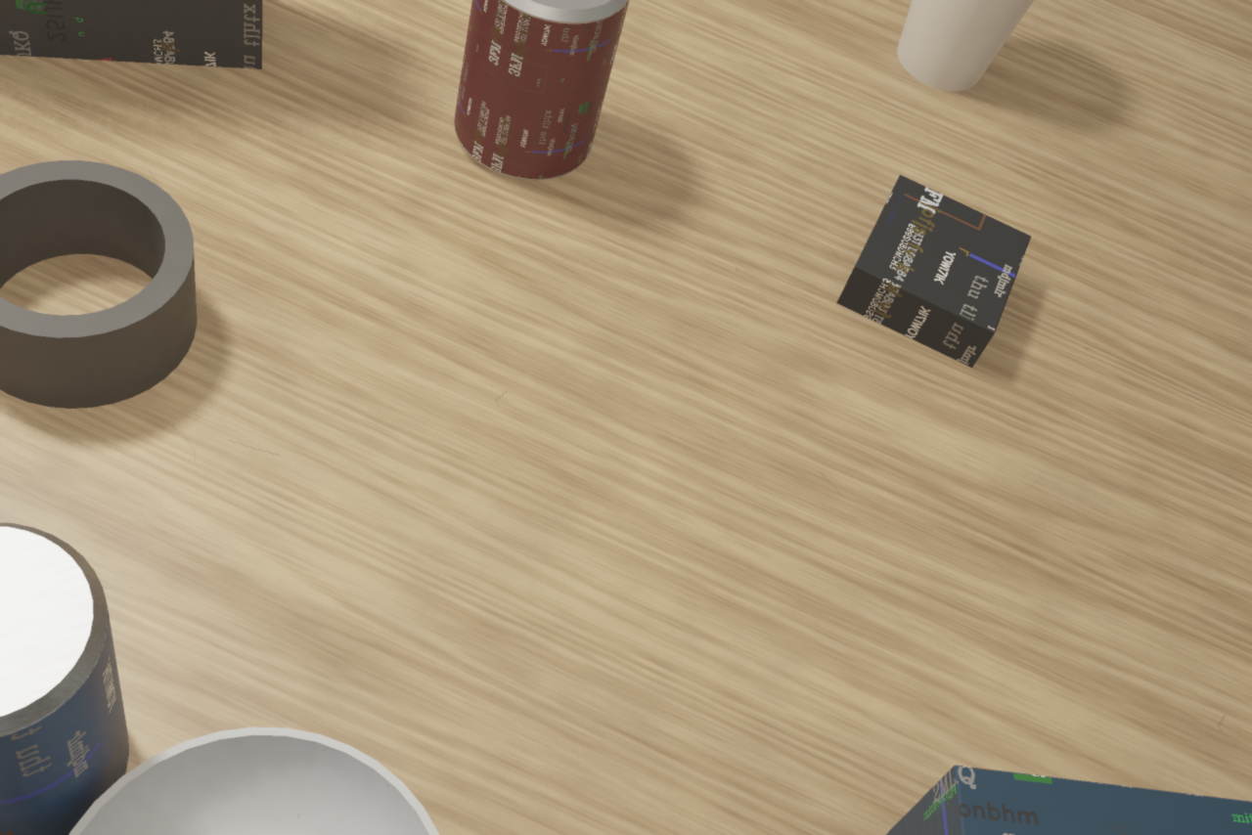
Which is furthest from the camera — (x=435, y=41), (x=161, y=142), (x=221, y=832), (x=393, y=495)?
(x=435, y=41)

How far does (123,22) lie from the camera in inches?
28.10

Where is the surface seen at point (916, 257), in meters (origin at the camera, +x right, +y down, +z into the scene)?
(0.147, -0.081, 0.728)

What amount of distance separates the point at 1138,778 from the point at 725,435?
23.3 cm

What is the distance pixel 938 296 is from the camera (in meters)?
0.714

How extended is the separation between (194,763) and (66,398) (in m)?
0.183

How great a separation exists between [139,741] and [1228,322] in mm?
602

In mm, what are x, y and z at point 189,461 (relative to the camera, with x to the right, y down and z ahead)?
(-184, 19, 604)

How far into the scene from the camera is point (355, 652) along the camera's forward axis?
569 millimetres

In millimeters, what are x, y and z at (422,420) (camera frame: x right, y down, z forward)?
(-91, 2, 641)

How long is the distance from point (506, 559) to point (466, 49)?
26.5cm

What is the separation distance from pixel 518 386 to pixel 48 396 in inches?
7.97

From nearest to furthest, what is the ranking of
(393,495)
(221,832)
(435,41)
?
(221,832) < (393,495) < (435,41)

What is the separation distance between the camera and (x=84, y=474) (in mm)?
590

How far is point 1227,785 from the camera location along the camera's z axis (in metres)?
0.617

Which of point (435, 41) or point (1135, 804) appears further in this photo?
point (435, 41)

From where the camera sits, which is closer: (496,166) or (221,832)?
(221,832)

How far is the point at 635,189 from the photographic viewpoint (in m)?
0.757

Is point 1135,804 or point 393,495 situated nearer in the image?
point 1135,804

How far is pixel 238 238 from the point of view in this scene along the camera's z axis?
2.235 ft

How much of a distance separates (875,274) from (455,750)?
319 mm

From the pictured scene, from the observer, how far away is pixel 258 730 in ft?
1.660

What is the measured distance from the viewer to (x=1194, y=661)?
2.141 ft
